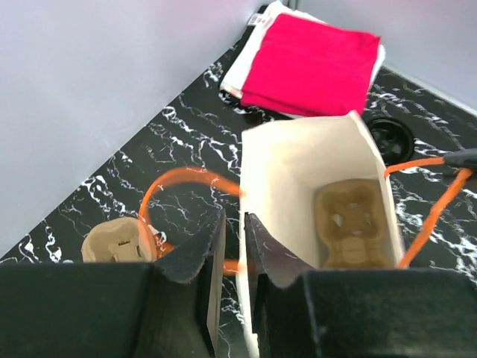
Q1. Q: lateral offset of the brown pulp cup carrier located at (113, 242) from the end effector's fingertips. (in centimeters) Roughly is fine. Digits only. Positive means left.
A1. 21

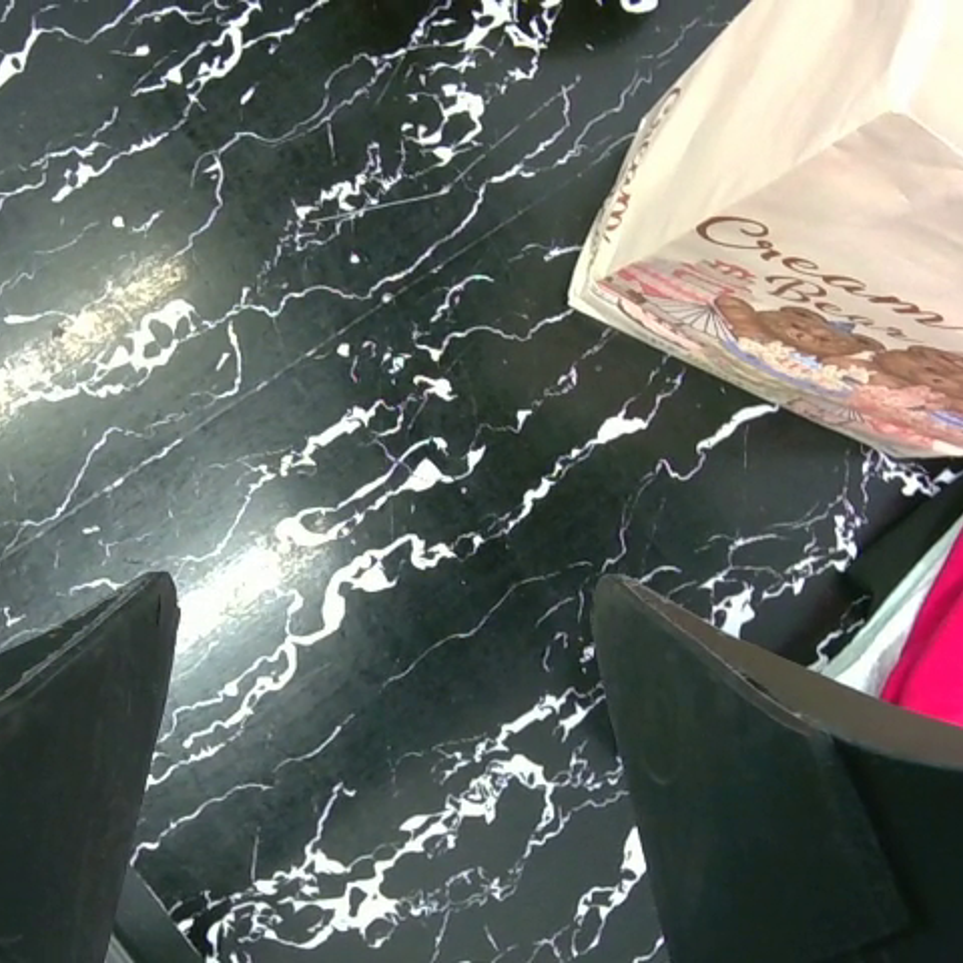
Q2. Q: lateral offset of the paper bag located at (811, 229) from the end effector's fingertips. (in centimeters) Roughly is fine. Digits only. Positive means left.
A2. -12

